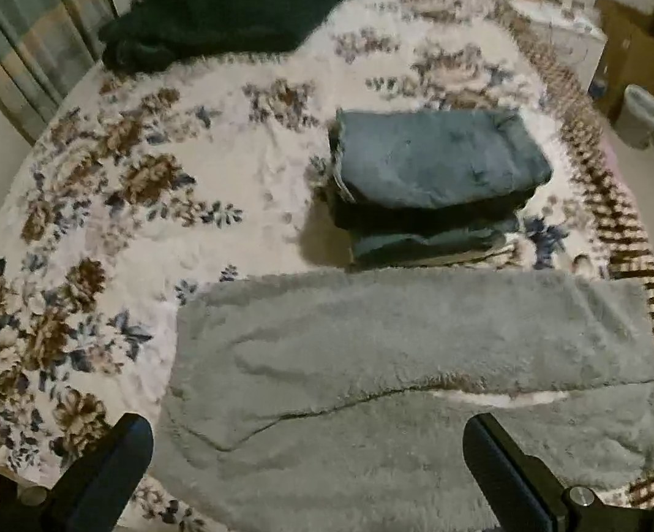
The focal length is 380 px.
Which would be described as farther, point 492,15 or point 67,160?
point 492,15

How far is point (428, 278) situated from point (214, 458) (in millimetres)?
436

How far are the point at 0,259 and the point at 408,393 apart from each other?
1049mm

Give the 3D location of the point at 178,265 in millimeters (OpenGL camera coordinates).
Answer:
(-273, 4, -653)

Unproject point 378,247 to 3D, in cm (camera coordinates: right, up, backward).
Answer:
(7.5, 2.7, -53.9)

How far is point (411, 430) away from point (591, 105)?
3.197 feet

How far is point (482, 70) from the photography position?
2.863 feet

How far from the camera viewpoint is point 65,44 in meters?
1.139

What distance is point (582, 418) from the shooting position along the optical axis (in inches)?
17.42

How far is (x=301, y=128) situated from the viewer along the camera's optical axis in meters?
0.795

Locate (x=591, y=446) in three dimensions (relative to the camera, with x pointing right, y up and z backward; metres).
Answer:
(0.418, -0.264, -0.424)

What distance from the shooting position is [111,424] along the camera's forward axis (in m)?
0.527

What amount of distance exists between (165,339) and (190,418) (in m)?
0.150

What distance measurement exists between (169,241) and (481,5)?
4.613 ft

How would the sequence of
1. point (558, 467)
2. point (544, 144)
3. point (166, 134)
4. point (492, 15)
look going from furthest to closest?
point (492, 15) > point (166, 134) > point (544, 144) > point (558, 467)

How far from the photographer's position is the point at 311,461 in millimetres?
483

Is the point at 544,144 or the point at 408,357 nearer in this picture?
the point at 408,357

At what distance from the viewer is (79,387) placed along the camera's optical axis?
555mm

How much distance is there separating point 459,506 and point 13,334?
951 millimetres

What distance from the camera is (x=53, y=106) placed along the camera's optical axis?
113.3 cm

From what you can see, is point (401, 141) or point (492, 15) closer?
point (401, 141)

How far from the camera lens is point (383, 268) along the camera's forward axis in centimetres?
60.4

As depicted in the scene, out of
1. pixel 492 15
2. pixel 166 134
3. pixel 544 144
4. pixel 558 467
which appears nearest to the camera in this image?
pixel 558 467
